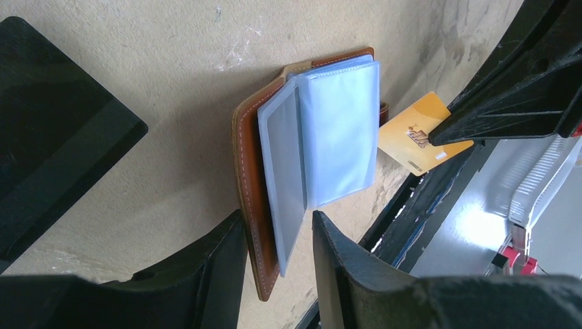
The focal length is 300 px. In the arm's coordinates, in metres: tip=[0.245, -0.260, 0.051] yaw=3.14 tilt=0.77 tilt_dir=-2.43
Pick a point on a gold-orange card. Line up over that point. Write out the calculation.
Gold-orange card: pixel (403, 142)
Spot straight below the gripper: (279, 215)
Gap right in the image ≈ 0.127 m
Gap up in the image ≈ 0.012 m
Image right, in the arm's axes = (cos(yaw), sin(yaw)) = (cos(3.14), sin(3.14)) = (-1.000, 0.002)
Image up, in the arm's axes = (-sin(yaw), cos(yaw)) = (-0.002, -1.000)
Move = gap right × image right + gap up × image up = 0.127 × (-1.000, 0.002) + 0.012 × (-0.002, -1.000) = (-0.127, -0.012) m
New position = tip + move = (0.245, -0.260) + (-0.127, -0.012) = (0.118, -0.272) m
Length of the move = √((-0.127)² + (-0.012)²) = 0.128 m
Lined up before the move (within 0.02 m)? 0.128 ≥ 0.02, so no
